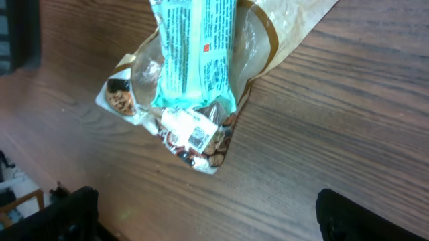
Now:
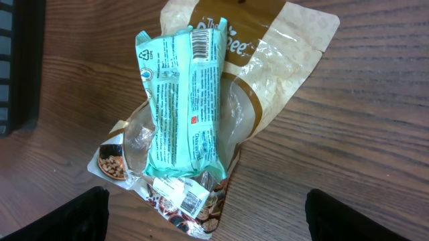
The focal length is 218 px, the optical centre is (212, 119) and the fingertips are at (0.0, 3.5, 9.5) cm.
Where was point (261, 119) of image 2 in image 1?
[276, 53]
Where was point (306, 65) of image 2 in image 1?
out of view
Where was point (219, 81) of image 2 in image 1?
[235, 6]
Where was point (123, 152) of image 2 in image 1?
[131, 87]
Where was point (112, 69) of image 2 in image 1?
[116, 1]
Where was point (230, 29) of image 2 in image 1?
out of view
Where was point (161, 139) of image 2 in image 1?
[171, 67]
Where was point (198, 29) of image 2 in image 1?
out of view
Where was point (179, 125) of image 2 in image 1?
[190, 54]
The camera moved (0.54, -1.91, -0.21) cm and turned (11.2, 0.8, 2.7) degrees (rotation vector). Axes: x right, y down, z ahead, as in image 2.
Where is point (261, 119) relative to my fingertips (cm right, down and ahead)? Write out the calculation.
In image 1: (276, 53)
Lens distortion: small
With the camera's turn undone = (276, 53) rotated by (-11.2, -0.8, -2.7) degrees = (268, 95)
Disparity in y = 95 - 119 = -24 px
Pixels from centre = 95 - 119 = -24 px
Depth = (focal length × move down - pixels from centre × move ahead) / disparity = (218 × (-1.91) - (-24) × (-0.21)) / (-24) = (-416.38 - 5.04) / (-24) = -421.42 / (-24) = 17.6 cm
Right of the camera = (x - centre x) × depth / focal length = (261 - 212) × 17.6 / 218 = 4.0 cm
Down from the camera = (y - centre y) × depth / focal length = (119 - 119) × 17.6 / 218 = 0.0 cm
From the fingertips = (right, down, depth) - fingertips = (4.0, 0.0, 17.6) - (0.0, 3.5, 9.5) = (4.0, -3.5, 8.1) cm
Is that point where the fingertips would close? no
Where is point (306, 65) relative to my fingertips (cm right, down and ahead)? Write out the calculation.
In image 1: out of view, so can't triangulate
Depth by eye ≈ 16.1 cm
Right of the camera = (x - centre x) × depth / focal length = (306 - 212) × 16.1 / 218 = 6.9 cm
Down from the camera = (y - centre y) × depth / focal length = (65 - 119) × 16.1 / 218 = -4.0 cm
From the fingertips = (right, down, depth) - fingertips = (6.9, -4.0, 16.1) - (0.0, 3.5, 9.5) = (6.9, -7.5, 6.6) cm
Is that point where the fingertips would close? no
